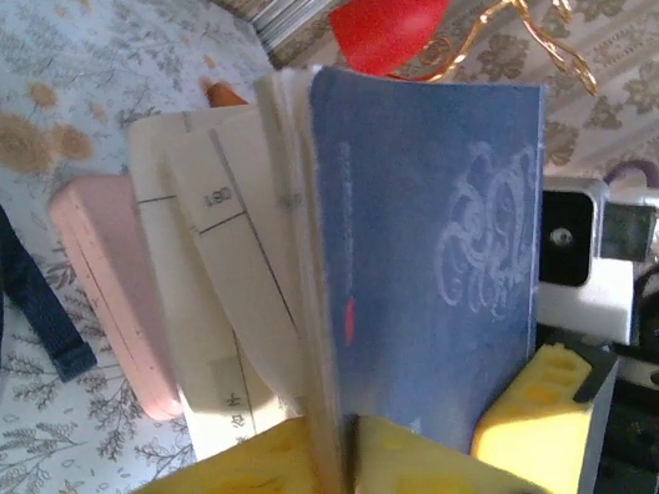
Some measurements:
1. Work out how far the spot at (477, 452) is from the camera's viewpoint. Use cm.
The depth is 14.3 centimeters.
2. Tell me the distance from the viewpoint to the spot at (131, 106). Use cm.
Approximately 43.0 centimeters.
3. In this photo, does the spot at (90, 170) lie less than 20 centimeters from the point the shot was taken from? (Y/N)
N
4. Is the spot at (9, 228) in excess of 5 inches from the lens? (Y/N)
Y
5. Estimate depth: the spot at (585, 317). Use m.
Roughly 0.199 meters from the viewpoint.
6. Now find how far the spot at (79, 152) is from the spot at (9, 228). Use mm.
It comes to 98 millimeters.
